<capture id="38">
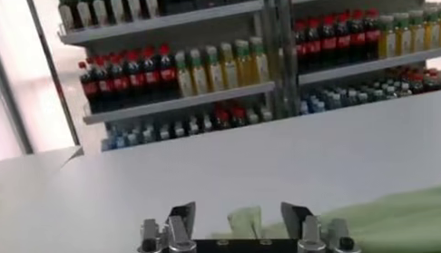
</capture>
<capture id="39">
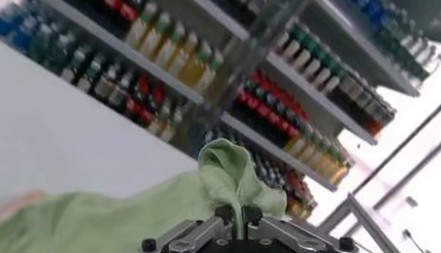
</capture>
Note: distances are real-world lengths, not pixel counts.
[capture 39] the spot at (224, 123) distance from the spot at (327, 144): 59 cm.
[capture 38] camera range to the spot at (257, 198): 37 cm.
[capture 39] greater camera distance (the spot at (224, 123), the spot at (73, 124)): The spot at (224, 123).
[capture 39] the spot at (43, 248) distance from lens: 26 cm.
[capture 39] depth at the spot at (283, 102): 156 cm.
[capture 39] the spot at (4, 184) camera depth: 30 cm.
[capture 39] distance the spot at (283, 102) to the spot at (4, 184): 138 cm.
